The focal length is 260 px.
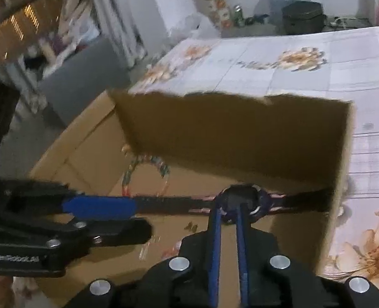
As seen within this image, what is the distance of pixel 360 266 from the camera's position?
0.173m

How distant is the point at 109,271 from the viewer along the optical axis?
264mm

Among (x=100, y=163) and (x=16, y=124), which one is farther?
(x=16, y=124)

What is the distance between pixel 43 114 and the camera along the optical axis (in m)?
2.069

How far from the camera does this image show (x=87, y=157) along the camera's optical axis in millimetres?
322

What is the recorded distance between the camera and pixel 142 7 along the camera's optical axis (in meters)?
1.645

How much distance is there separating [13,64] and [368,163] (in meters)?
2.788

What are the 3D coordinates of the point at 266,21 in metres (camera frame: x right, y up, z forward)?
(0.579, 1.059, 1.790)

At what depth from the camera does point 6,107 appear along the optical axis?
0.150m

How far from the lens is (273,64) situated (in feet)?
1.505

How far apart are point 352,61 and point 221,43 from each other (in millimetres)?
343

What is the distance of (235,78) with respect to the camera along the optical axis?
463 millimetres

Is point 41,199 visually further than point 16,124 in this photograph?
No

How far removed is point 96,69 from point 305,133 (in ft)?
5.236

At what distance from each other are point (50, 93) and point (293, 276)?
165.3 centimetres

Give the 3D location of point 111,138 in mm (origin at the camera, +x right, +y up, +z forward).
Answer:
(-110, 21, 352)

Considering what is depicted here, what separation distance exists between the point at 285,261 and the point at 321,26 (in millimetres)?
1820

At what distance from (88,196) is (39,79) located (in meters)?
1.687

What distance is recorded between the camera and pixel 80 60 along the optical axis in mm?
1429

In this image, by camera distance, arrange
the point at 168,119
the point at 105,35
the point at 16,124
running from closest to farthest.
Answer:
the point at 168,119 < the point at 105,35 < the point at 16,124

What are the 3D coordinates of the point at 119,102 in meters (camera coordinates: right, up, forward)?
(-0.094, 0.067, 0.329)

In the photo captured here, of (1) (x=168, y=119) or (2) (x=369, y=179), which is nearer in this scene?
(2) (x=369, y=179)

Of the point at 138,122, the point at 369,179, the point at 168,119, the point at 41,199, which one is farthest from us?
the point at 138,122
